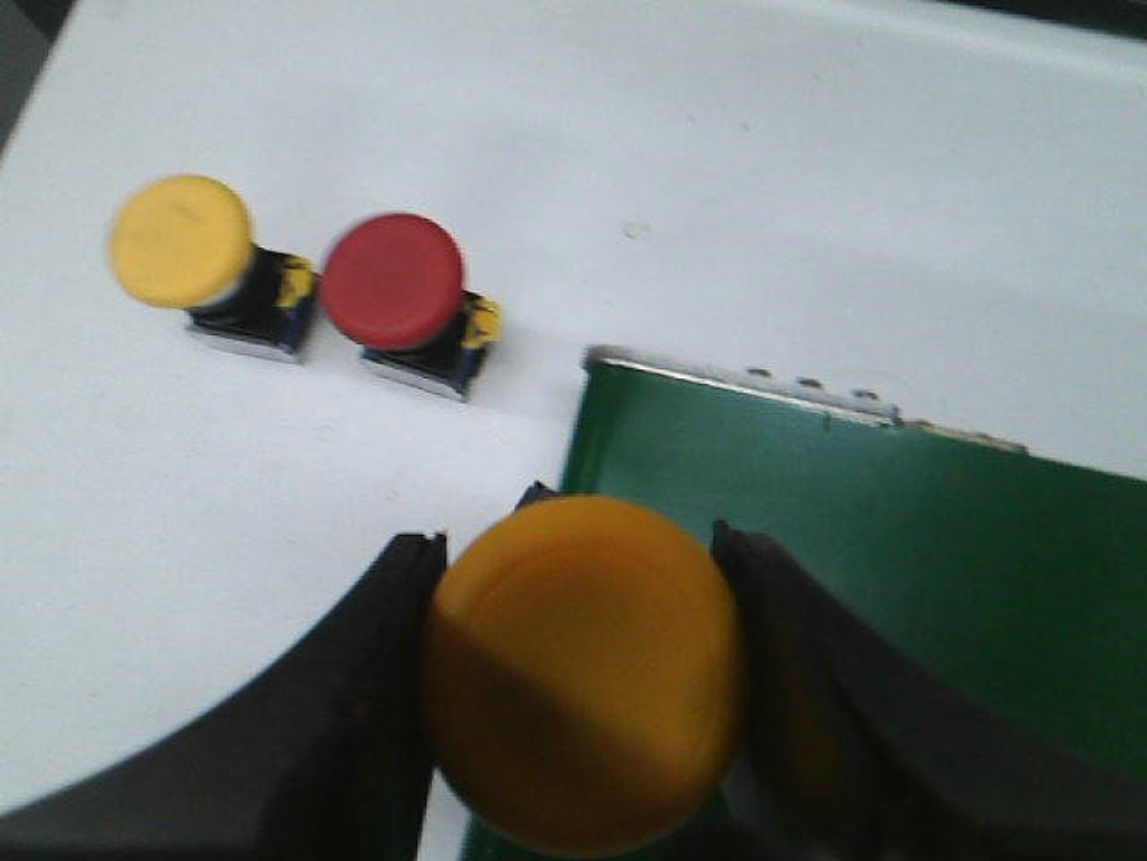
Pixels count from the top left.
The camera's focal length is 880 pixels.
Does the yellow button at (181, 234) surpass 6 centimetres in width? Yes or no? No
Hey, how wide's the red button at (391, 273)? Report lengths in centimetres. Write numbers in words. Four centimetres
